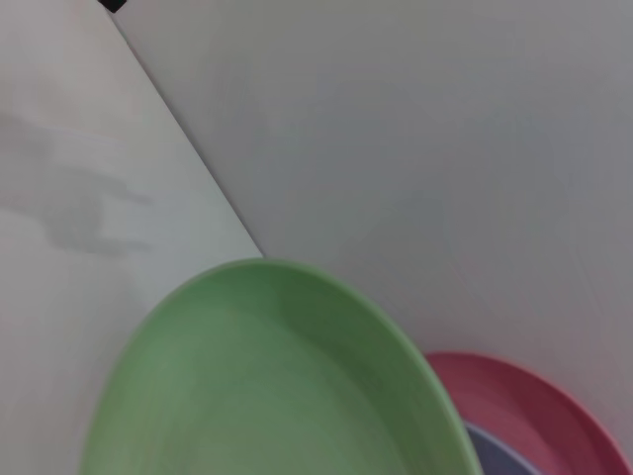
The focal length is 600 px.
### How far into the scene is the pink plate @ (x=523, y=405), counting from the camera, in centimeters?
39.8 centimeters

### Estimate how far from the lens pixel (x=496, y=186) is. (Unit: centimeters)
42.4 centimeters

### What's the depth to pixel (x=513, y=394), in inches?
15.9 inches

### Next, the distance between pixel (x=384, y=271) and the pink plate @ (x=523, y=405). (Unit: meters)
0.149 meters

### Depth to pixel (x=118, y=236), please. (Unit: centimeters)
42.7 centimeters

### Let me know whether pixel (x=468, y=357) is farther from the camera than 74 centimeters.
No

